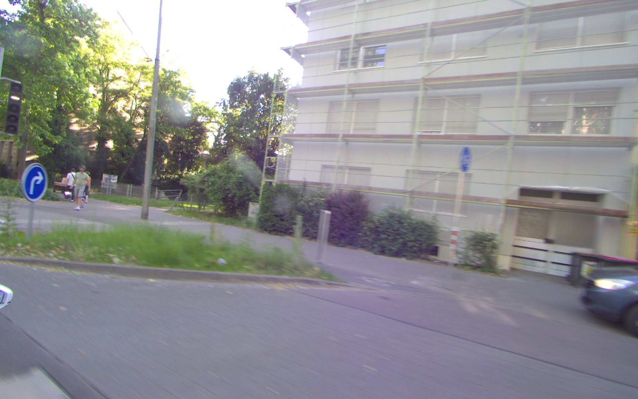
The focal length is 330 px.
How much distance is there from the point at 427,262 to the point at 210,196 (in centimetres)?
1081

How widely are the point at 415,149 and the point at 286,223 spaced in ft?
19.1

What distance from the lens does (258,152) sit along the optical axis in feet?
110

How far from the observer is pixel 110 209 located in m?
16.5

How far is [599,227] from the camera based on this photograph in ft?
34.6

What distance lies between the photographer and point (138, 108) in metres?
33.4

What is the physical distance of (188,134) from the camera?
37090mm

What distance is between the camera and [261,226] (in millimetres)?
13925

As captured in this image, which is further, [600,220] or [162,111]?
[162,111]

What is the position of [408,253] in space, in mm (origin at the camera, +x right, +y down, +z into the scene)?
(3042, 1501, 11276)

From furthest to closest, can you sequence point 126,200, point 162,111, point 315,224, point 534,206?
1. point 162,111
2. point 126,200
3. point 315,224
4. point 534,206

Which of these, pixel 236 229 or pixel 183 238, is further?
pixel 236 229

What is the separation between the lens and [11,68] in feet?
57.4

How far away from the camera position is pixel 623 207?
384 inches

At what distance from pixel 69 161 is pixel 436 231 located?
3071cm

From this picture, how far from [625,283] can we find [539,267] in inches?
241

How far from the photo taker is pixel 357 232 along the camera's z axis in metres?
12.3

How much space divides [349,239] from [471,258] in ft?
14.0

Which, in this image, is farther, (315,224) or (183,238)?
(315,224)

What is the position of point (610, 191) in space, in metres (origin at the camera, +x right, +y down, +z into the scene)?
(8.57, -0.47, 9.68)

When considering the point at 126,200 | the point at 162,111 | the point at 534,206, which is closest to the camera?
the point at 534,206

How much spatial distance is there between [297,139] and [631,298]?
39.0 feet

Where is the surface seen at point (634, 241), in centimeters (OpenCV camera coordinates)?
(929, 95, 970)
